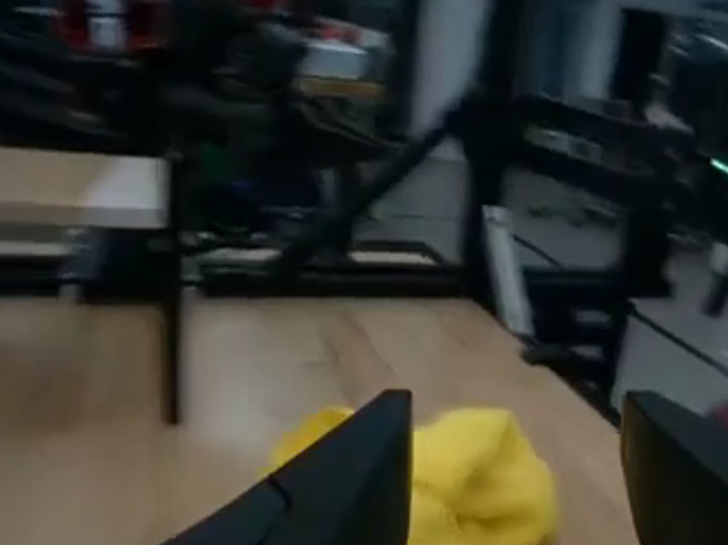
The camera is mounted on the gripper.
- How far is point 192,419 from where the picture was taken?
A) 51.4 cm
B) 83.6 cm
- A)
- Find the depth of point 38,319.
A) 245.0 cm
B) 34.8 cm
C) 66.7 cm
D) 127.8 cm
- C)
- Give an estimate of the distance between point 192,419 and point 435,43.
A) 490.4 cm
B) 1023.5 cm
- A)
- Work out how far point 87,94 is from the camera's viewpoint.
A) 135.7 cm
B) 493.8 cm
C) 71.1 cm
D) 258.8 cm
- C)
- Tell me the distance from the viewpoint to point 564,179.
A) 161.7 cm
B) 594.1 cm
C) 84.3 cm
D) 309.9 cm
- C)
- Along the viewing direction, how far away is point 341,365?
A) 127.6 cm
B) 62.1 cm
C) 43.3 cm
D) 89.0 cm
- B)
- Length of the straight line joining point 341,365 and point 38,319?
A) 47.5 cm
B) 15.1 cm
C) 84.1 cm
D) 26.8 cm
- D)
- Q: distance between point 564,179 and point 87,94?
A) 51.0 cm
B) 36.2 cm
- A)
